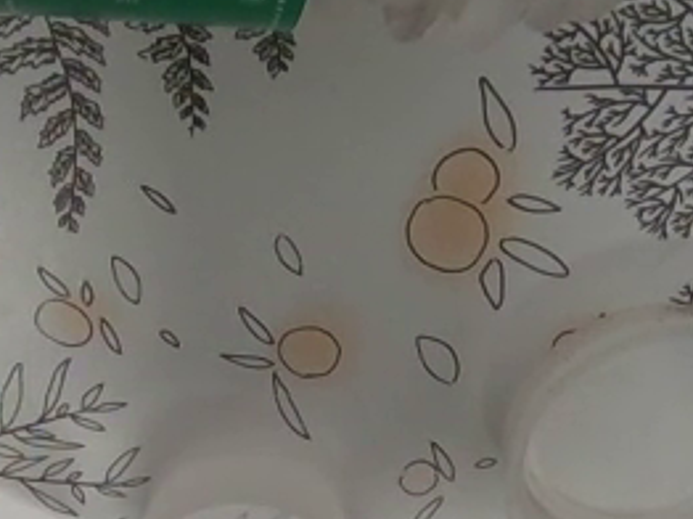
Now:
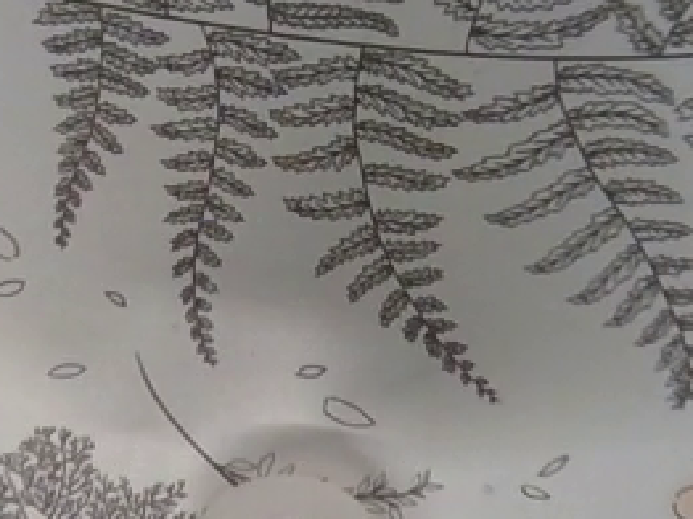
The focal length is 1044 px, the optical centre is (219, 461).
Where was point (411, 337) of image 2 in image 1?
out of view
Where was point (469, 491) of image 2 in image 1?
out of view
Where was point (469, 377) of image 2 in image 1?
out of view
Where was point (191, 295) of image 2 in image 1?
out of view
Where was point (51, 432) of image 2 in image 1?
out of view
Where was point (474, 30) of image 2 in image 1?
out of view
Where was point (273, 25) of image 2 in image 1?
out of view
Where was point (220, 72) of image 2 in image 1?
out of view
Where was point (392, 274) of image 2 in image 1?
out of view
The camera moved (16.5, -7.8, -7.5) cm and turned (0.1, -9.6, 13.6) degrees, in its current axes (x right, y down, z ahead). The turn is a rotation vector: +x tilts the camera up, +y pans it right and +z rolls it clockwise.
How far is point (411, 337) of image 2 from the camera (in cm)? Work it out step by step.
In image 1: out of view, so can't triangulate
Estimated depth ~ 15.4 cm
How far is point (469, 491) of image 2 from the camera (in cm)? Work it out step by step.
In image 1: out of view, so can't triangulate
Estimated depth ~ 16.8 cm
